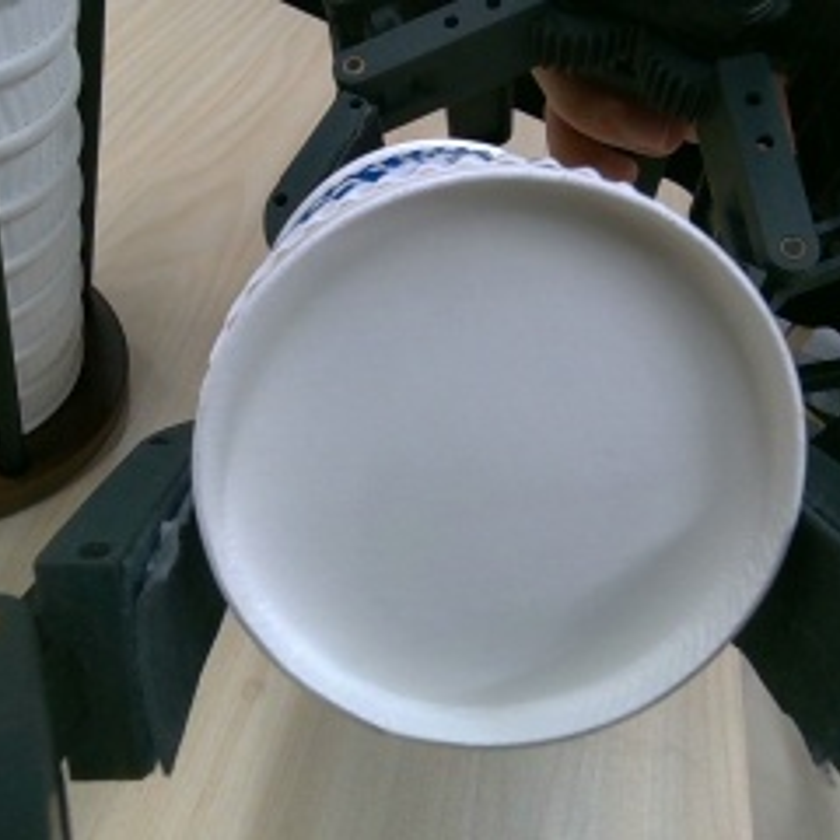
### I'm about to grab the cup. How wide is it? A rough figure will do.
about 0.06 meters

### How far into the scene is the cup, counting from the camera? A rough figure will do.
about 0.07 meters

